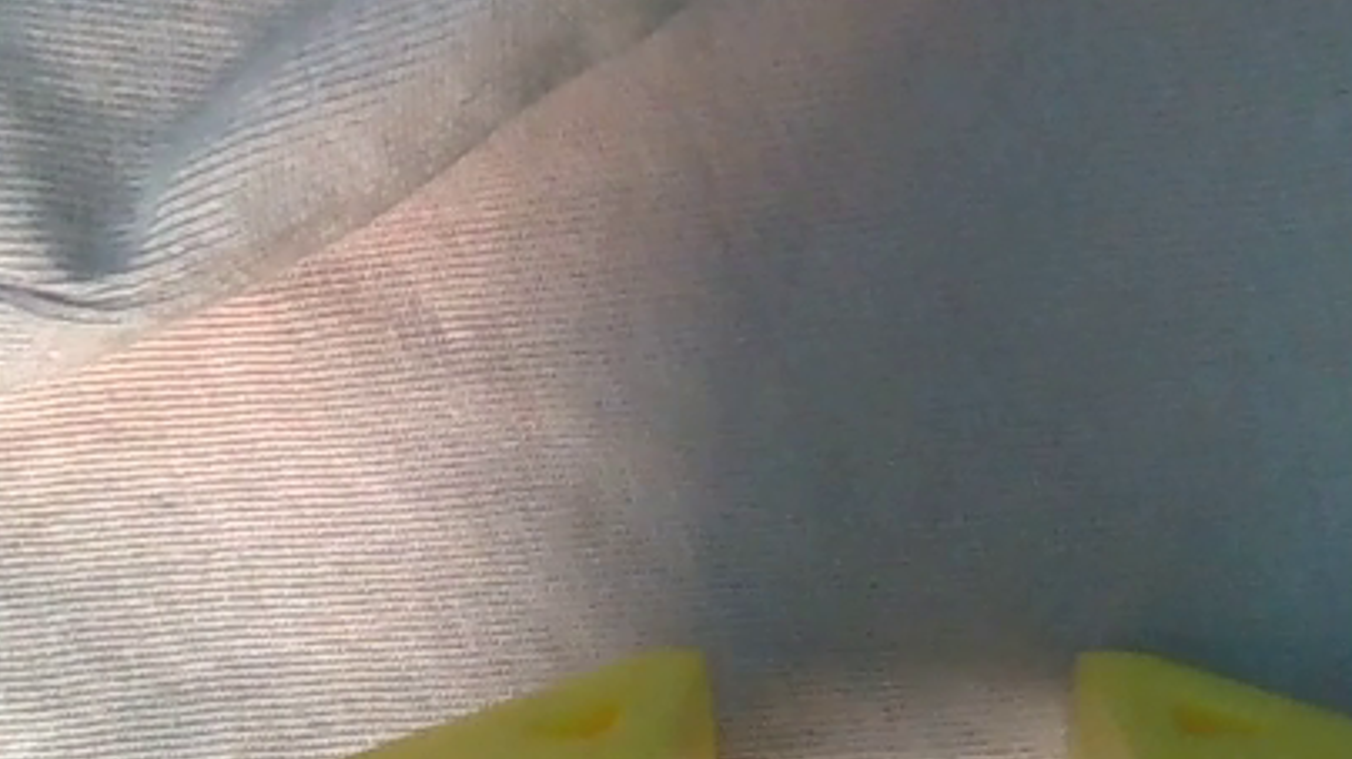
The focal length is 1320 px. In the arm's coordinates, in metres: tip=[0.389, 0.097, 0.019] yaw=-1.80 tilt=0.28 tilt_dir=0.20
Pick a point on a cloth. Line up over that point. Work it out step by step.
Cloth: at (885, 58)
Where the gripper would land: (899, 675)
Error right in the picture: about -0.001 m
Error up in the picture: about 0.047 m
Picture right, in the arm's axes = (cos(yaw), sin(yaw)) = (cos(-1.80), sin(-1.80)) = (-0.227, -0.974)
Picture up, in the arm's axes = (-sin(yaw), cos(yaw)) = (0.974, -0.227)
Move = error right * picture right + error up * picture up = -0.001 * (-0.227, -0.974) + 0.047 * (0.974, -0.227) = (0.046, -0.010) m
New position = tip + move = (0.389, 0.097) + (0.046, -0.010) = (0.435, 0.087) m
Distance to move = sqrt(0.046^2 + (-0.010)^2) = 0.047 m
Already lined up (within 0.02 m)? 0.047 >= 0.02, so no
